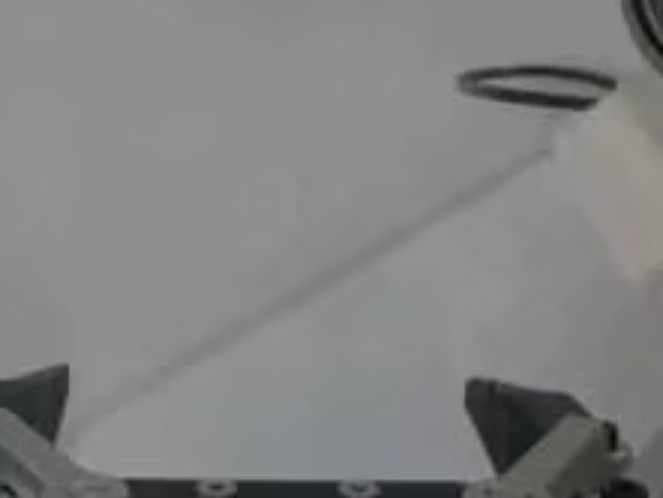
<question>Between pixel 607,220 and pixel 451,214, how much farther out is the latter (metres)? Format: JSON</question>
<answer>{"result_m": 0.381}</answer>
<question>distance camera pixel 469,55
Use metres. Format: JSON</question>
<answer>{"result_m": 0.605}</answer>
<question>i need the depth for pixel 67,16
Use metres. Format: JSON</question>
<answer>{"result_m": 0.560}</answer>
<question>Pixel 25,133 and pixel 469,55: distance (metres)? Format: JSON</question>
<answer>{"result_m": 0.278}</answer>
